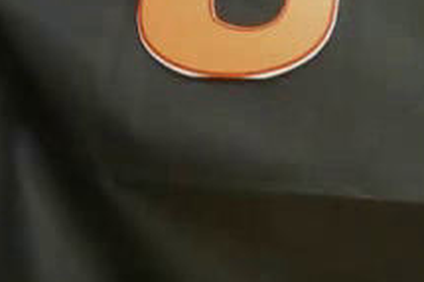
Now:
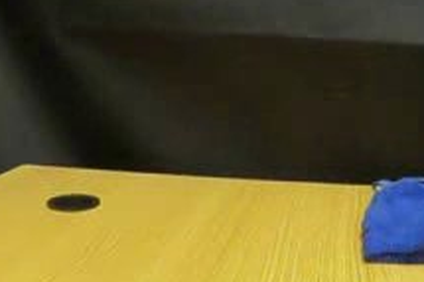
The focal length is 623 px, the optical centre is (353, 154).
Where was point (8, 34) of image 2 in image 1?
[56, 174]
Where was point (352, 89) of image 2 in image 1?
[398, 242]
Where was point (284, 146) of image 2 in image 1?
out of view
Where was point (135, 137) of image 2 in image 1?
out of view
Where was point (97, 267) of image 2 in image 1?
out of view
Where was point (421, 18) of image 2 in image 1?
out of view
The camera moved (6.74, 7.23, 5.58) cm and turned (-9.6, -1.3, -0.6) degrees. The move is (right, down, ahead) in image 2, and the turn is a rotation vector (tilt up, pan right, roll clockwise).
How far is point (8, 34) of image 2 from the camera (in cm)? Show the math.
Same point in image 1: (56, 174)
Lens distortion: too large to triangulate
Depth ≈ 68.0 cm
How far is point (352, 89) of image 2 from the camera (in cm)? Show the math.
Same point in image 1: (398, 242)
Lens distortion: too large to triangulate
Depth ≈ 64.2 cm
